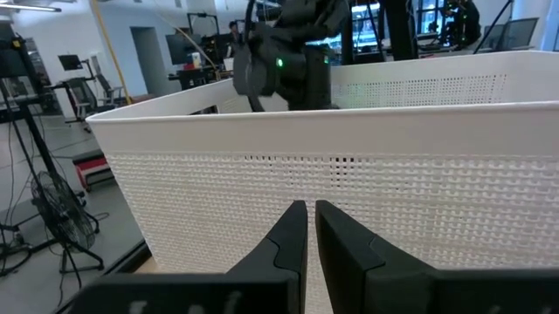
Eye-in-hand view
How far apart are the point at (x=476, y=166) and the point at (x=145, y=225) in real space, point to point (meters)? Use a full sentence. The real-world distance between the point at (x=476, y=166) and the point at (x=145, y=225) is approximately 0.232 meters.
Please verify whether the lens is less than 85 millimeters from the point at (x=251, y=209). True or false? False
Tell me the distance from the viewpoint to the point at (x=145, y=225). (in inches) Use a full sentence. The z-distance from the camera to the point at (x=145, y=225) is 9.1 inches.
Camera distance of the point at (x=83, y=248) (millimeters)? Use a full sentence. From the lens, the point at (x=83, y=248) is about 1618 millimeters away.
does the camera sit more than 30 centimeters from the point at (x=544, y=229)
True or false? False
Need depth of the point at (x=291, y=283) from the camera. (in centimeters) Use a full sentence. From the lens, the point at (x=291, y=283) is about 4.3 centimeters away.
